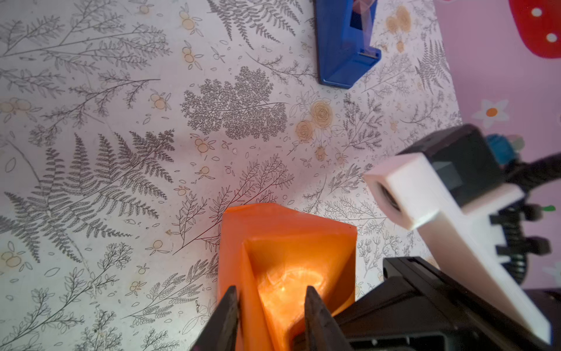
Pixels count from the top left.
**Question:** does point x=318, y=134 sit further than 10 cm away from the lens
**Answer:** yep

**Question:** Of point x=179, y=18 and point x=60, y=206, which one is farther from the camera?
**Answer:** point x=179, y=18

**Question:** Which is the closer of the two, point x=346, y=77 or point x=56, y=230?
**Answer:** point x=56, y=230

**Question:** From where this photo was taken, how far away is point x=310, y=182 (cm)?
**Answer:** 28.5 cm

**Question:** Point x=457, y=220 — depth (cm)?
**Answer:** 8.7 cm

